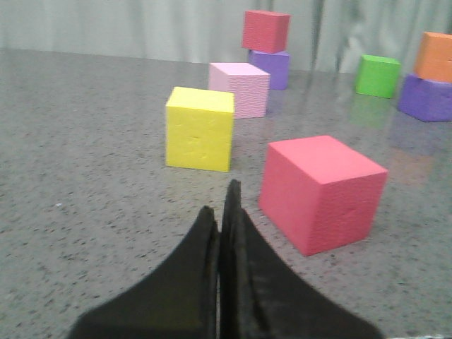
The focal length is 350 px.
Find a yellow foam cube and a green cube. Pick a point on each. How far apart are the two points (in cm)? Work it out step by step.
Yellow foam cube: pixel (200, 114), depth ≈ 30.5 cm
Green cube: pixel (377, 78), depth ≈ 61.9 cm
Difference across the image ≈ 30.7 cm
Depth difference = 61.9 − 30.5 = 31.4 cm
Total distance = √(difference across the image² + depth difference²) = √(30.7² + 31.4²) = 43.9 cm
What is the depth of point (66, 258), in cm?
21.4
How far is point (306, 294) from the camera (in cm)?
7.1
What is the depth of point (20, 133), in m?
0.358
